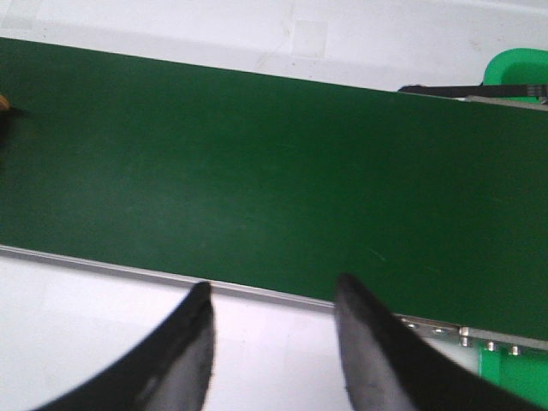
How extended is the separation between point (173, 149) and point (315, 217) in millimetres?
105

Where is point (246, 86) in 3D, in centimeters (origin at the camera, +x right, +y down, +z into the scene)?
(-1.8, -7.7, 29.7)

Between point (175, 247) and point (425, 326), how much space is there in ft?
0.508

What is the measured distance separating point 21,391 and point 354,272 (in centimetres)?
24.7

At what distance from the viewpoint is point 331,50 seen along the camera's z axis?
0.390m

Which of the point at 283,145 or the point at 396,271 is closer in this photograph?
the point at 396,271

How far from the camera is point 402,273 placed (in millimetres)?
252

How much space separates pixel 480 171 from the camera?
0.274m

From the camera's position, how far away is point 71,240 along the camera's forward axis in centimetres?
26.2

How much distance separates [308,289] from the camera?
25.0cm

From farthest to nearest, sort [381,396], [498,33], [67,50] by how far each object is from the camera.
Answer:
[498,33], [67,50], [381,396]

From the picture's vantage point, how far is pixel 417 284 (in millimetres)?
250

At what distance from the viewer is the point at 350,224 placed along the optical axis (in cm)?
26.3

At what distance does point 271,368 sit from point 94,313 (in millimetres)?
137

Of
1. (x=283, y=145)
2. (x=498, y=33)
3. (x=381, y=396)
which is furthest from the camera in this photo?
(x=498, y=33)

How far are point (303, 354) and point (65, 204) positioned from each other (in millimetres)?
191

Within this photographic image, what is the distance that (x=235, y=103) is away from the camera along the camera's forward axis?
11.55 inches

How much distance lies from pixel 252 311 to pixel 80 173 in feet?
0.505

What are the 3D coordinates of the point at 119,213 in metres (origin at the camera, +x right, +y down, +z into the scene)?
(-0.096, 0.011, 0.268)

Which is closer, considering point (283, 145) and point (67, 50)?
point (283, 145)

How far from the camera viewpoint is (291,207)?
0.878 ft

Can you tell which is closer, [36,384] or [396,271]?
[396,271]

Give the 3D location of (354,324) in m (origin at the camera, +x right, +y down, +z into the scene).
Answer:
(0.018, 0.028, 0.090)
